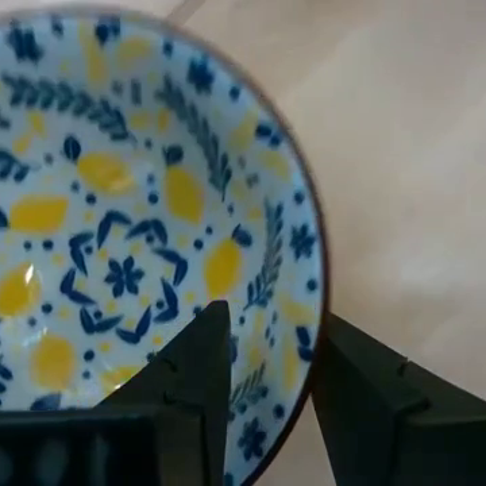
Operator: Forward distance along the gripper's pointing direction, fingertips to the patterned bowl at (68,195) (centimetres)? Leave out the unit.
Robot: 3.6
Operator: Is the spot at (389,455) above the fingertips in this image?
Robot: no
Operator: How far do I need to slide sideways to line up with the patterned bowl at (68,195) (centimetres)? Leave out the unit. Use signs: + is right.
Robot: -6.1
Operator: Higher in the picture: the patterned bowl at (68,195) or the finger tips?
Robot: the patterned bowl at (68,195)
